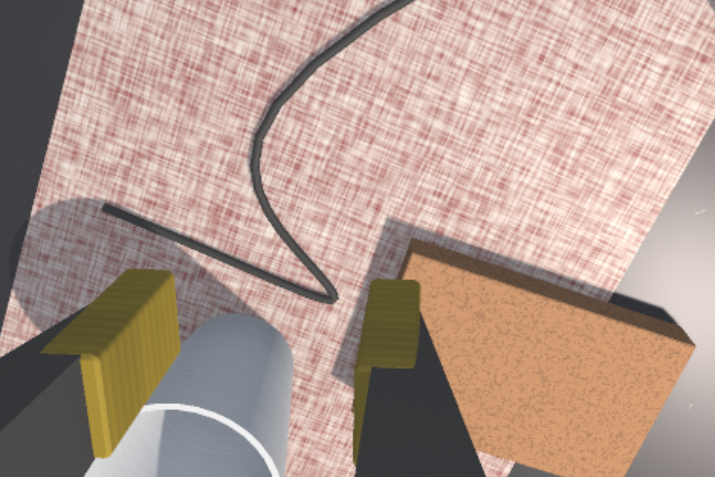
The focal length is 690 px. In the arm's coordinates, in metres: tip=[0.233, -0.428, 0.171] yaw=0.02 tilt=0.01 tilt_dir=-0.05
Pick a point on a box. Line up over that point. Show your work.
Box: at (546, 364)
Going straight down, the gripper lands at: (372, 86)
Offset right in the image ≈ 0.097 m
Offset up in the image ≈ -0.141 m
Image right, in the arm's axes = (cos(yaw), sin(yaw)) = (cos(0.02), sin(0.02)) = (1.000, 0.020)
Image up, in the arm's axes = (-sin(yaw), cos(yaw)) = (-0.020, 1.000)
Move = offset right × image right + offset up × image up = 0.097 × (1.000, 0.020) + (-0.141) × (-0.020, 1.000) = (0.100, -0.139) m
Target = tip + move = (0.233, -0.428) + (0.100, -0.139) = (0.333, -0.567) m
Distance to move = √(0.100² + (-0.139)²) = 0.171 m
Lined up before the move (within 0.02 m)? 0.171 ≥ 0.02, so no
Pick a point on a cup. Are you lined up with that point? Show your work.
Cup: at (196, 462)
Going straight down, the gripper lands at: (372, 86)
Offset right in the image ≈ -0.087 m
Offset up in the image ≈ -0.193 m
Image right, in the arm's axes = (cos(yaw), sin(yaw)) = (cos(0.02), sin(0.02)) = (1.000, 0.020)
Image up, in the arm's axes = (-sin(yaw), cos(yaw)) = (-0.020, 1.000)
Move = offset right × image right + offset up × image up = -0.087 × (1.000, 0.020) + (-0.193) × (-0.020, 1.000) = (-0.083, -0.195) m
Target = tip + move = (0.233, -0.428) + (-0.083, -0.195) = (0.150, -0.623) m
Distance to move = √((-0.083)² + (-0.195)²) = 0.212 m
Lined up (within 0.02 m)? 0.212 ≥ 0.02, so no
